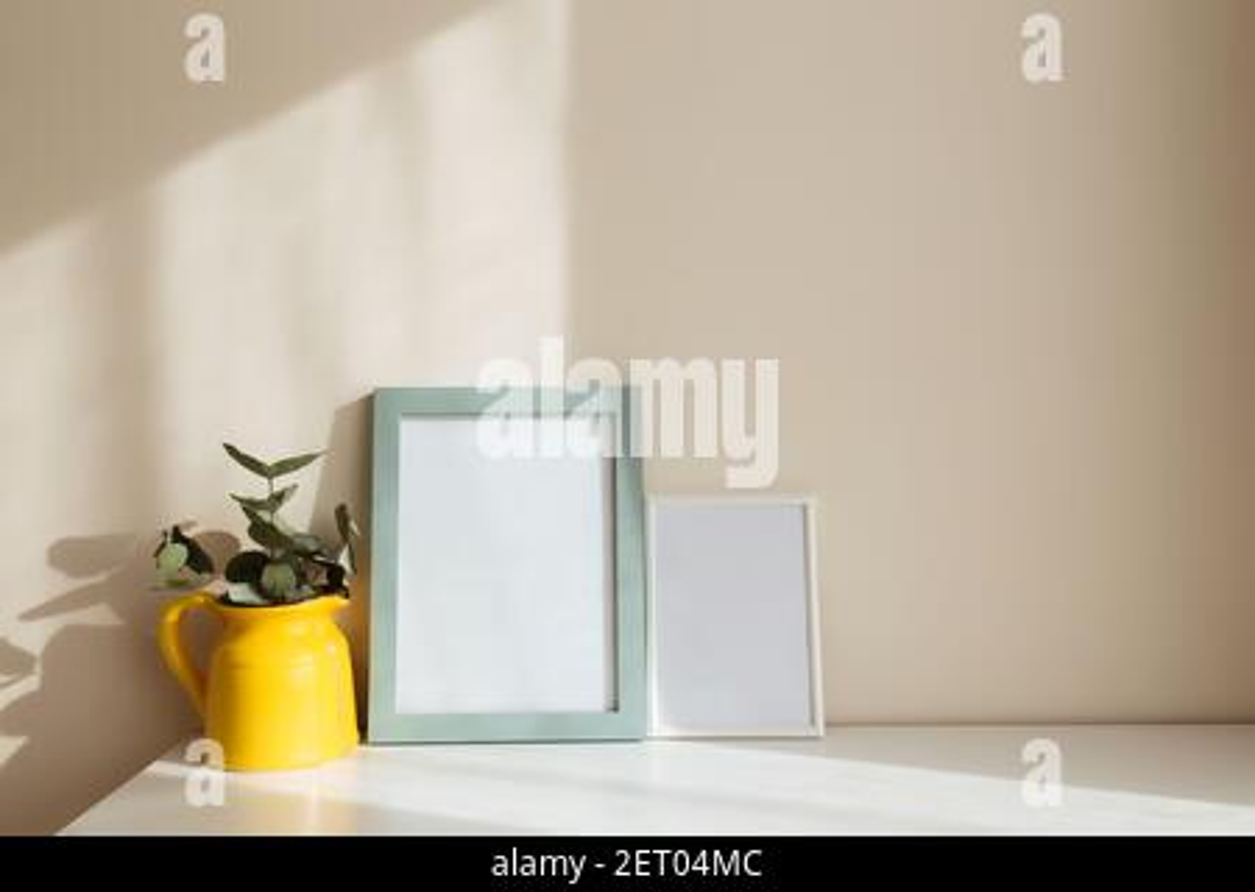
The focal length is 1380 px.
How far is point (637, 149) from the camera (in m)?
1.348
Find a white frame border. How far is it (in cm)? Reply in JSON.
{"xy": [810, 617], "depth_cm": 131.8}
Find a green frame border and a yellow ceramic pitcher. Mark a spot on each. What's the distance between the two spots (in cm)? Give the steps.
Green frame border: at (623, 575), depth ≈ 130.7 cm
Yellow ceramic pitcher: at (269, 681), depth ≈ 122.7 cm
Difference in the image plane ≈ 32.7 cm
Depth difference = 130.7 - 122.7 = 8.0 cm
Distance = √(difference in the image plane² + depth difference²) = √(32.7² + 8.0²) = 33.7 cm
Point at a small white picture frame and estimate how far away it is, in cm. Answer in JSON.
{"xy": [734, 617], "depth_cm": 131.9}
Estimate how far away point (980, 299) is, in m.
1.343
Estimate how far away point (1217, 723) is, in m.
1.337
